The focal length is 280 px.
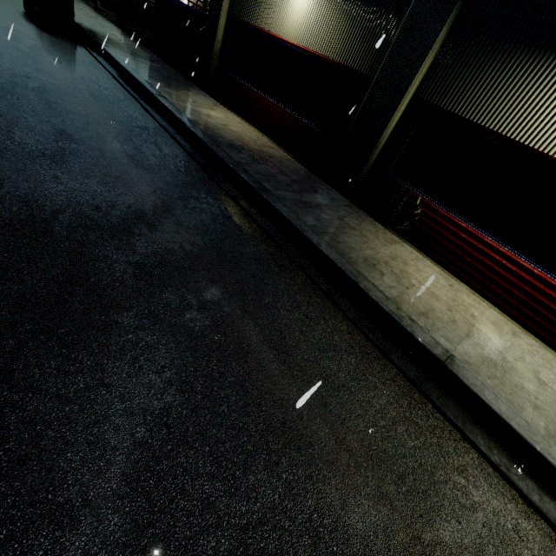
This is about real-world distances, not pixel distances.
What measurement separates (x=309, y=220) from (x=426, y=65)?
13.7ft

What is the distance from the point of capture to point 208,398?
225cm

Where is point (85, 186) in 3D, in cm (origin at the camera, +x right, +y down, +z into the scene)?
(-260, -124, 376)

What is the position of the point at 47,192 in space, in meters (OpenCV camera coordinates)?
(-2.80, -1.04, 3.38)

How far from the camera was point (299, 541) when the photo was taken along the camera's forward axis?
1.79 m

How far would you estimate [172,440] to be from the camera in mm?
1943

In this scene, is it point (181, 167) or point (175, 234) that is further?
point (181, 167)

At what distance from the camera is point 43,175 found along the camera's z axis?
3.58m

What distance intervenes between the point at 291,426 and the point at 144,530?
1.18 m

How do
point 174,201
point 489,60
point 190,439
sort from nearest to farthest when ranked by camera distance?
point 190,439 → point 174,201 → point 489,60

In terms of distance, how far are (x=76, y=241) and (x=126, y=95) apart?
6602 mm

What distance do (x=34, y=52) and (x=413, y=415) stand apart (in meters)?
11.5

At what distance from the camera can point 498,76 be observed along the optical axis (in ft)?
16.6

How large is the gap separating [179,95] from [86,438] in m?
9.65

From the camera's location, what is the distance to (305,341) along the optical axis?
3.14 metres

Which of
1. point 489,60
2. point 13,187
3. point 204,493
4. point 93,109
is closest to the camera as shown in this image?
point 204,493

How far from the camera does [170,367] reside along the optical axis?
7.63 ft

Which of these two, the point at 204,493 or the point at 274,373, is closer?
the point at 204,493

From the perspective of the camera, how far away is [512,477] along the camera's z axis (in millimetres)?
2730

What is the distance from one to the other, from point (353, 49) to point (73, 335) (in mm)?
8452

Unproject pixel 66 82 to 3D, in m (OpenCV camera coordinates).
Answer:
(-4.94, -4.57, 6.49)

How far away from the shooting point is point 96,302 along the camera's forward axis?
2.52m

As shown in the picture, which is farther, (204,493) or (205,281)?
(205,281)
